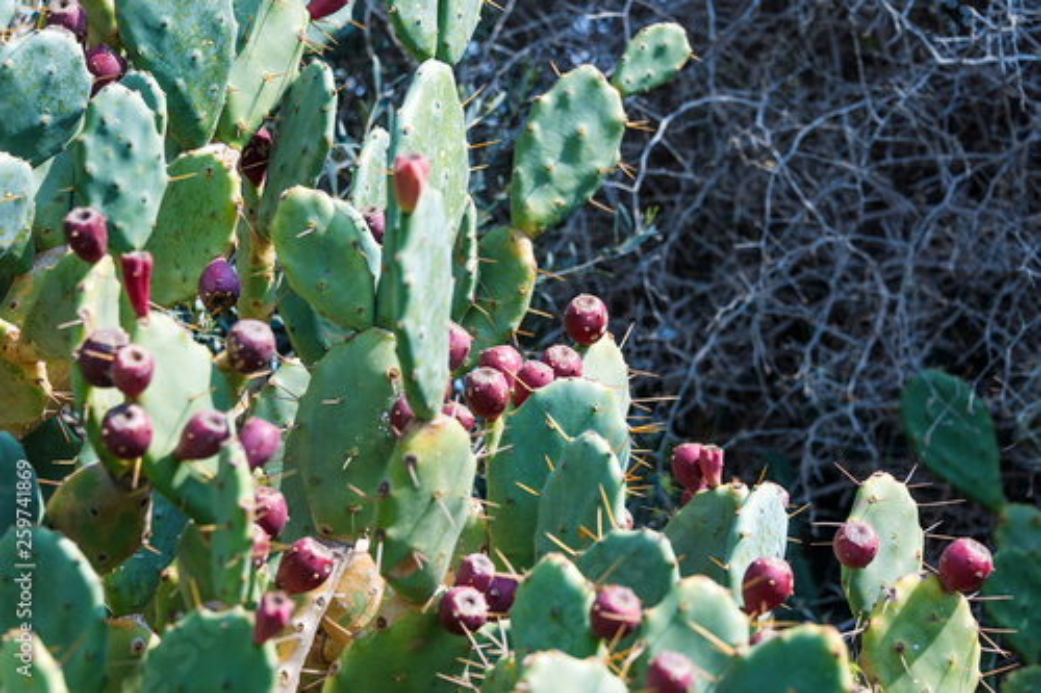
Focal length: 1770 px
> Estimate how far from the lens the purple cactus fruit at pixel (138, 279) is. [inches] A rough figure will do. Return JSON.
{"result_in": 63}
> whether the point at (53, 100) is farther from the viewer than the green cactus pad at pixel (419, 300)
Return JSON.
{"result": true}
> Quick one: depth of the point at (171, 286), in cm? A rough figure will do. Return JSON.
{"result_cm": 208}
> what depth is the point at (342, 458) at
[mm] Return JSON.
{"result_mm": 1890}
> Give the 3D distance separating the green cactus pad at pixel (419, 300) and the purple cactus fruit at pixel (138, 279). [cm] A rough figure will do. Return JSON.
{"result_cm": 26}
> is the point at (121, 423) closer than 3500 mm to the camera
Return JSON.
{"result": true}
